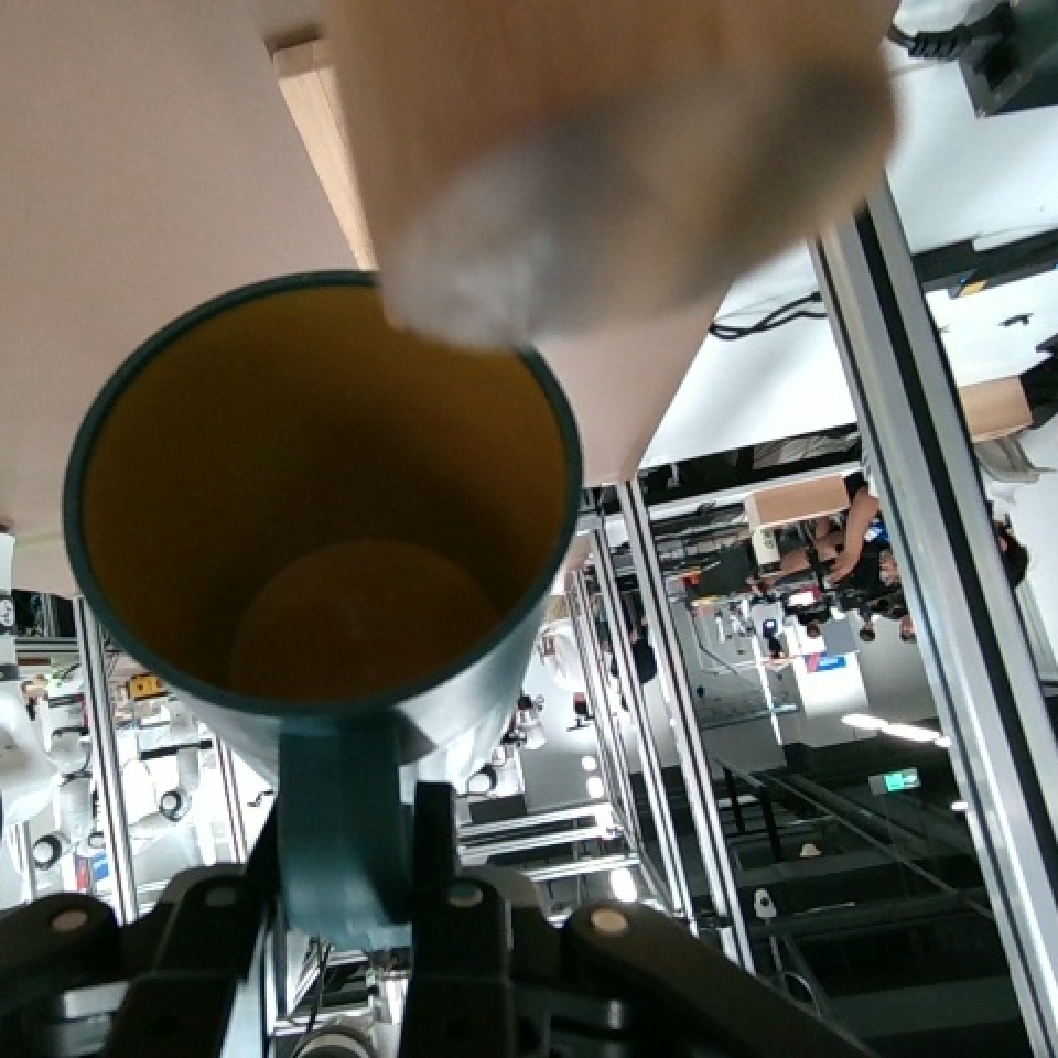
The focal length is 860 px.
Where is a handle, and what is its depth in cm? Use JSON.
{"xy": [344, 821], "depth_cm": 11.8}
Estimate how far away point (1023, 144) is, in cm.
67.2
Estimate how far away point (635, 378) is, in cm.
107.1
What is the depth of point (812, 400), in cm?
140.5
